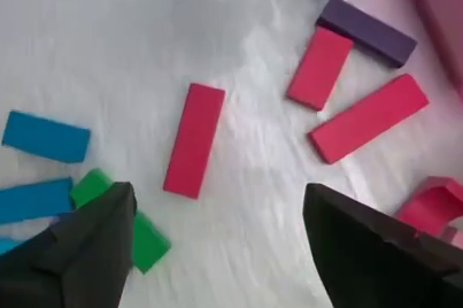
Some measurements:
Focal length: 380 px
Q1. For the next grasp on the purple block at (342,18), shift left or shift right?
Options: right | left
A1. right

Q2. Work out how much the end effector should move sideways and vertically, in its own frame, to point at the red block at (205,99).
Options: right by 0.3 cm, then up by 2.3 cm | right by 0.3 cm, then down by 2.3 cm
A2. right by 0.3 cm, then down by 2.3 cm

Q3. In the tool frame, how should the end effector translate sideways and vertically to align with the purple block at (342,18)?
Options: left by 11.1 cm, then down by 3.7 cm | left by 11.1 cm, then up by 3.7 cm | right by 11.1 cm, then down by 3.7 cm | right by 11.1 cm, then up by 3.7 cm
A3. right by 11.1 cm, then up by 3.7 cm

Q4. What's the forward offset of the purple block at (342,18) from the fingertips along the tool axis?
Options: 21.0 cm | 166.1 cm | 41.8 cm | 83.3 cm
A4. 21.0 cm

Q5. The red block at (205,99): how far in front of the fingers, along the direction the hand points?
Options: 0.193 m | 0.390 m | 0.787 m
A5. 0.193 m

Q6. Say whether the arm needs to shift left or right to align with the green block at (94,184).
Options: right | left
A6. left

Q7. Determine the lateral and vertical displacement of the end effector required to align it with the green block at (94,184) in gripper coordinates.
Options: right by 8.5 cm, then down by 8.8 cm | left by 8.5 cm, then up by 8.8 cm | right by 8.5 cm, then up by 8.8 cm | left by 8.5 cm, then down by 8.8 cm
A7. left by 8.5 cm, then down by 8.8 cm

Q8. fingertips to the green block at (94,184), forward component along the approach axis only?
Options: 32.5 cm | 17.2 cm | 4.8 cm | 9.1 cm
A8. 17.2 cm

